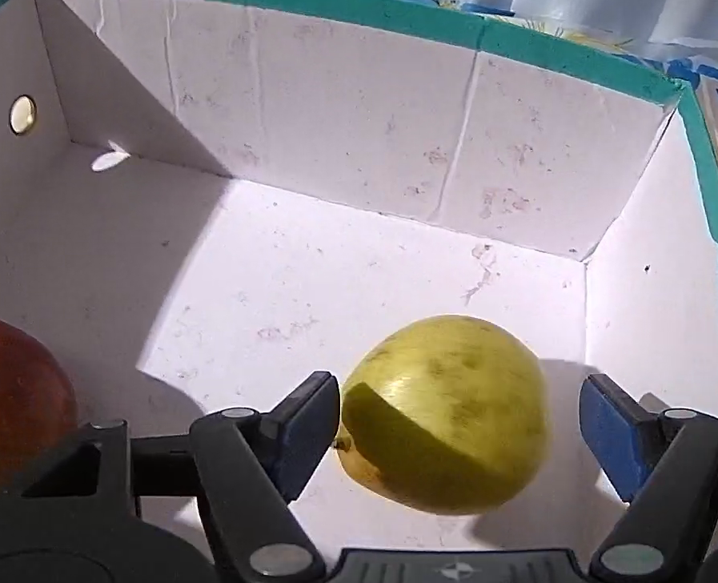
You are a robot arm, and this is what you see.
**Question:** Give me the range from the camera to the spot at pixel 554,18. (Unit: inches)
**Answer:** Around 15.9in.

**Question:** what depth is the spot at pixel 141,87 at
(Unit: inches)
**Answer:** Around 9.9in.

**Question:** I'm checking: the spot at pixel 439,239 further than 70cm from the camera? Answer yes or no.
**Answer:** No.

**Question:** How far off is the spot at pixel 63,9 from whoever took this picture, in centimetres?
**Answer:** Around 22.4cm.

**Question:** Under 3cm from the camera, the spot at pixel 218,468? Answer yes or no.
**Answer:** No.

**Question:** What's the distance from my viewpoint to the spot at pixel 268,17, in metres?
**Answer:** Around 0.209m.

